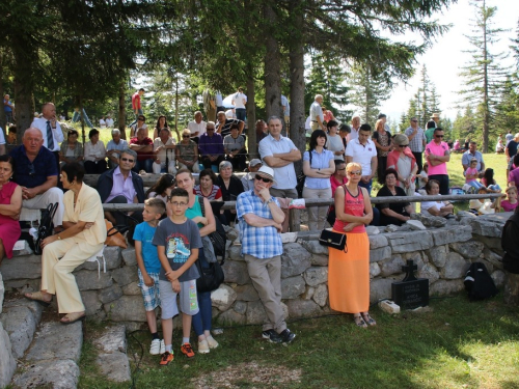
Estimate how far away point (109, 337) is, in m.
4.82
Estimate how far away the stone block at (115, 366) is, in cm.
430.1
